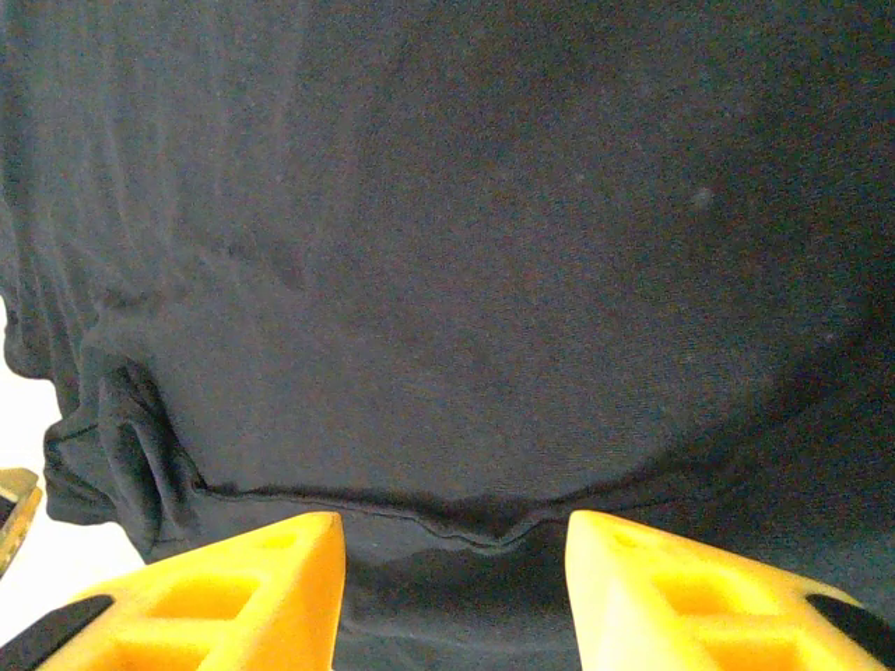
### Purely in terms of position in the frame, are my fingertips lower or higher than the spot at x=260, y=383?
lower

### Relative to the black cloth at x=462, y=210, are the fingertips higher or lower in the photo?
lower

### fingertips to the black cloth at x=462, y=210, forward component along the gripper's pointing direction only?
7 cm

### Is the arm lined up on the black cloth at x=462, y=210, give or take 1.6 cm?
no

